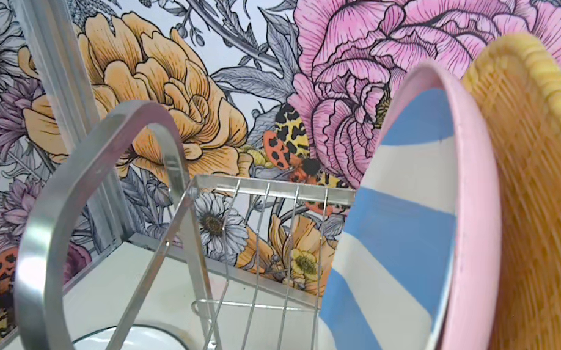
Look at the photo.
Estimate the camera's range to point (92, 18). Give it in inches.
25.1 inches
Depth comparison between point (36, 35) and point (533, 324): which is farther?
Point (36, 35)
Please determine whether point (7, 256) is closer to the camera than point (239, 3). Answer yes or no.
No
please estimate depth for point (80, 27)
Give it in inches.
25.8 inches
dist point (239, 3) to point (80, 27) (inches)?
9.8 inches
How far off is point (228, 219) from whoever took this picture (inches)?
28.0 inches
